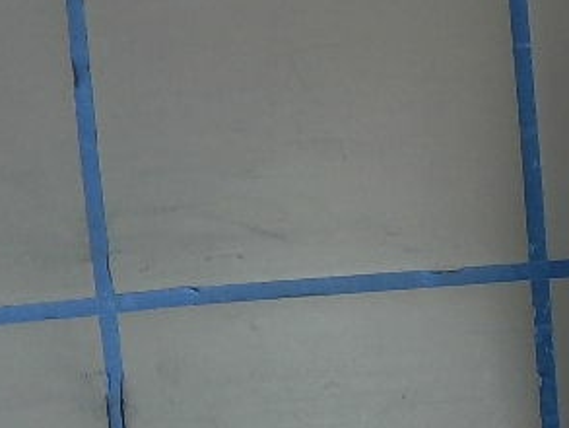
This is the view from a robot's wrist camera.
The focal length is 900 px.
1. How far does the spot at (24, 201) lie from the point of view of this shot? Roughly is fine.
53 centimetres
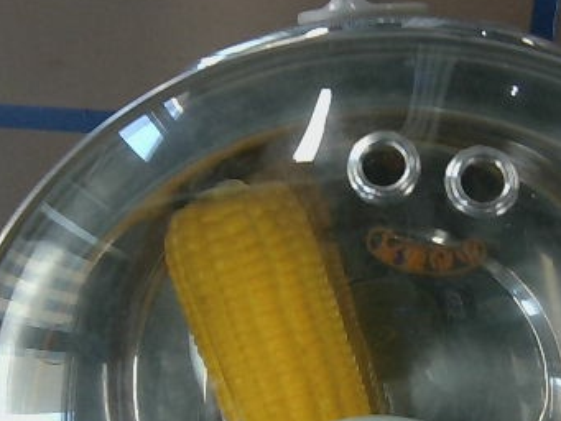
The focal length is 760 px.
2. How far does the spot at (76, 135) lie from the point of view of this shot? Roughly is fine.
34 centimetres
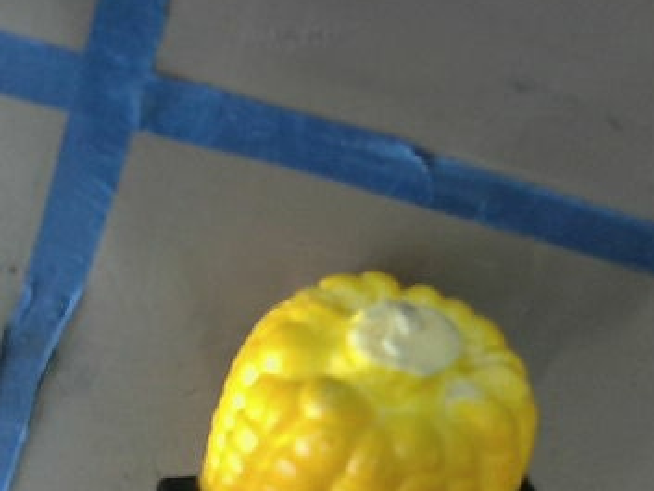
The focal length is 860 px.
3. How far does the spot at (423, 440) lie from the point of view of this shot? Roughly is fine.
12 centimetres
